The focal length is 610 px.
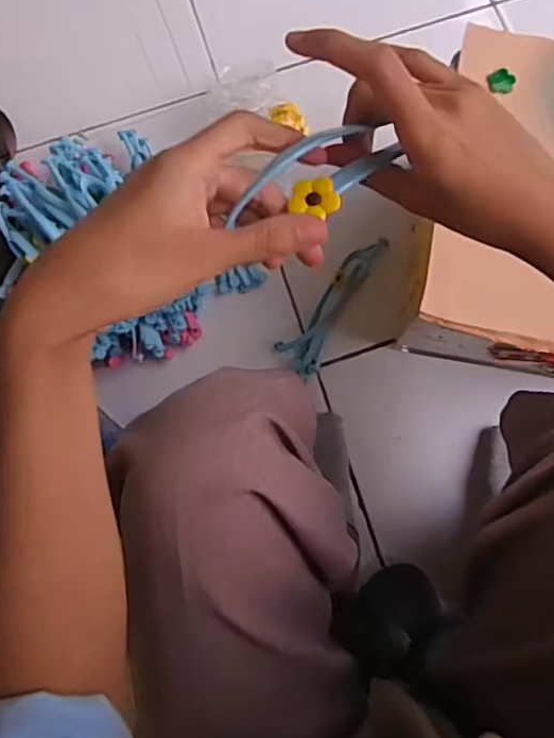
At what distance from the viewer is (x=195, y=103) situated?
2.305 ft

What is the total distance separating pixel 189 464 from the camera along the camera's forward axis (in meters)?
0.353

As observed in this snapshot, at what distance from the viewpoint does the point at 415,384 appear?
0.724 meters

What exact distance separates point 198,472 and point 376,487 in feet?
1.334

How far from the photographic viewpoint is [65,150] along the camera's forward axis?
0.652m

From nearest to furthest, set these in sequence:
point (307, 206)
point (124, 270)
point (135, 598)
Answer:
point (124, 270) → point (307, 206) → point (135, 598)

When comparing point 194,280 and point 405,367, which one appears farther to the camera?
point 405,367

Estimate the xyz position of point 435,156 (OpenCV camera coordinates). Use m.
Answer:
(0.068, -0.091, 0.248)

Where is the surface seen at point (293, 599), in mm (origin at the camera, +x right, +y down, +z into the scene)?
(11, 138, 393)

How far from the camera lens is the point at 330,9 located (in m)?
0.768

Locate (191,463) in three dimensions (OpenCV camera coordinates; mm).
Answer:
(-46, 51, 353)

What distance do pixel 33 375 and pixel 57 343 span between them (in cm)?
1.5

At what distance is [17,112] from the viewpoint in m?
0.806

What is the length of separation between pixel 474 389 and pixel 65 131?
24.61 inches

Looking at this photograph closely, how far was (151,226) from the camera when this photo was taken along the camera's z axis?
0.770 feet

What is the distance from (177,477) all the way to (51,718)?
0.117 metres

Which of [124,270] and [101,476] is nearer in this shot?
[124,270]

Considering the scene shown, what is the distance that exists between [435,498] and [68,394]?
541 mm

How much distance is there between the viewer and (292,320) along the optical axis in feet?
2.438

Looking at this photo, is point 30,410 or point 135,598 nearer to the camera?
point 30,410

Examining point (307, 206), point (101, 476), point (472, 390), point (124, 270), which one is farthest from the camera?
point (472, 390)

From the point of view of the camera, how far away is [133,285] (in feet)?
0.760

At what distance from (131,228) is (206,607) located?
22.9cm
